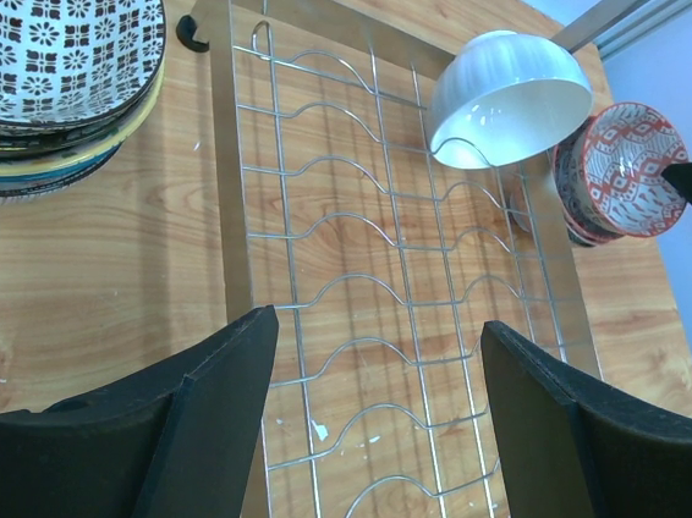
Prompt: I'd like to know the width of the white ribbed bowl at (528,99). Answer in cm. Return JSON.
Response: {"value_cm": 10.9}

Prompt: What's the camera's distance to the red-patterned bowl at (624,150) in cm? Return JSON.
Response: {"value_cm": 42.7}

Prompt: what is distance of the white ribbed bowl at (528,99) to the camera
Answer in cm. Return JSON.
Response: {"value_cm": 34.6}

